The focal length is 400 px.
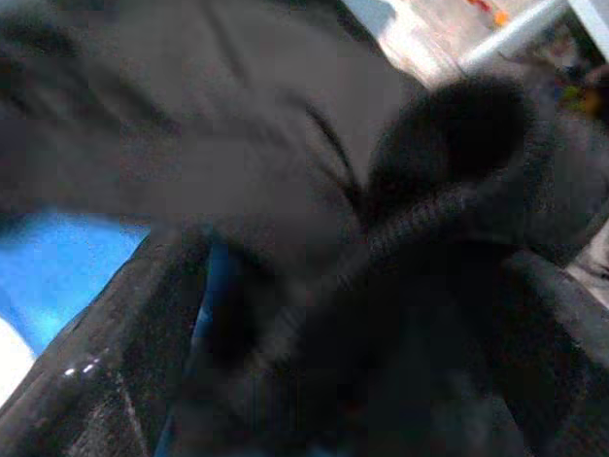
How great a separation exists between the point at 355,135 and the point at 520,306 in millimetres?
71

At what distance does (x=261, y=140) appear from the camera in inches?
4.93

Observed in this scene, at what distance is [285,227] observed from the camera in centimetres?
10.4

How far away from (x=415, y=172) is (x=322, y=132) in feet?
0.17

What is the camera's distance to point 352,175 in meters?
0.12

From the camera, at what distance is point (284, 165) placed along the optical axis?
0.12 meters

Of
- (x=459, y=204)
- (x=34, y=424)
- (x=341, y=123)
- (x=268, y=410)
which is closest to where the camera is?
(x=34, y=424)

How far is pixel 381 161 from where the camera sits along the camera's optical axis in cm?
8.2

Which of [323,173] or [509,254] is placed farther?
[323,173]

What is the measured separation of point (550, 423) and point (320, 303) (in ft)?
0.14

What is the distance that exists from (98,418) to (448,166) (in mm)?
75

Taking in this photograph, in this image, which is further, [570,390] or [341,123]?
[341,123]

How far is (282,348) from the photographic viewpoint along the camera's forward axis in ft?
0.29

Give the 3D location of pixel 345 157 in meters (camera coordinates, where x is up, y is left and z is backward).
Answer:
(0.022, -0.012, -0.120)

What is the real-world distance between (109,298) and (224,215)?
0.05m

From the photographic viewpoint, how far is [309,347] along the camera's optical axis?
8.6 cm

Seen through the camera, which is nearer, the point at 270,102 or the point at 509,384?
the point at 509,384

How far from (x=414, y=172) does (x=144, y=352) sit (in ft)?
0.20

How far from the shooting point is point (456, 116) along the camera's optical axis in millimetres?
74

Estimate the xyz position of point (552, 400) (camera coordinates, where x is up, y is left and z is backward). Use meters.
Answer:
(-0.028, -0.041, -0.063)

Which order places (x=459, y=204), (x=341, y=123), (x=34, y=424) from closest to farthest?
(x=34, y=424)
(x=459, y=204)
(x=341, y=123)

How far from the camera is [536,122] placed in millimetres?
76

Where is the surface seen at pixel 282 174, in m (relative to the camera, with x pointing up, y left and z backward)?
(0.016, 0.007, -0.115)
